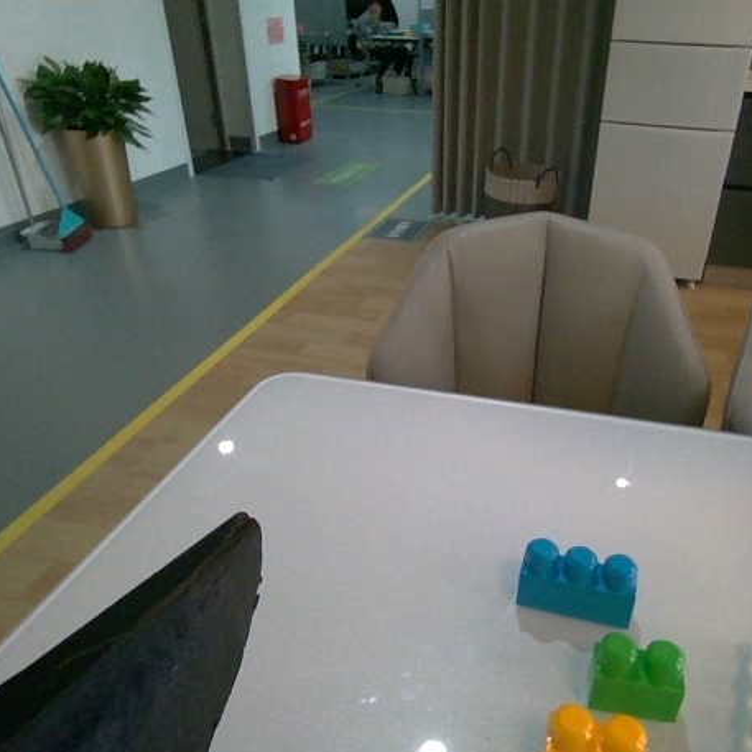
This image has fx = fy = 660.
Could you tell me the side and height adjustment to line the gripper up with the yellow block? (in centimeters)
right 7.0 centimeters / down 30.8 centimeters

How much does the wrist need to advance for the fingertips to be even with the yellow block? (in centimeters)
15.9 centimeters

